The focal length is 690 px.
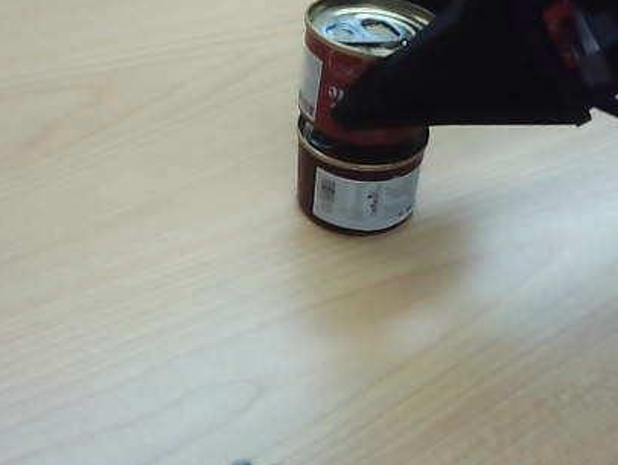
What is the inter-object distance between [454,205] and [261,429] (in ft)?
0.463

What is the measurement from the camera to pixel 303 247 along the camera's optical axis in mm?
288

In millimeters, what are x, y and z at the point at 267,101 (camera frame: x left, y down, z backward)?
(23, -71, -371)

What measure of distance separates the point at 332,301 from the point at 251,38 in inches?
8.55

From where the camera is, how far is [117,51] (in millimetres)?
405

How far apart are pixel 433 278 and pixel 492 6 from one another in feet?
0.373

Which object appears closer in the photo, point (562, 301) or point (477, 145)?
point (562, 301)

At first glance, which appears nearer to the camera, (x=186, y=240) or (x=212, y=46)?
(x=186, y=240)

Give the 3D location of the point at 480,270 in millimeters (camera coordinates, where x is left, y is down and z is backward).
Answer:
(-70, 16, -281)

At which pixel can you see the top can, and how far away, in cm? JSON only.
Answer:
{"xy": [352, 63], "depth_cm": 24.1}

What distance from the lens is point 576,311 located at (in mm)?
266

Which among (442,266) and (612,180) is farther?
(612,180)

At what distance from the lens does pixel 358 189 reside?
0.274 meters

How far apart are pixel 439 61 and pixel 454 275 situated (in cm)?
9.5

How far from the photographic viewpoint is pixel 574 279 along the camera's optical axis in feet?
0.916

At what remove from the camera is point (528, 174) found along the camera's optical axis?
330mm

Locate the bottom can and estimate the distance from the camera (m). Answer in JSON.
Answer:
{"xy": [358, 189], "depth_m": 0.274}

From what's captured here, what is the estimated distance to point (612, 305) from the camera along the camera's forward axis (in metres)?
0.270

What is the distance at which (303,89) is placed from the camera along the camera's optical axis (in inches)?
10.43
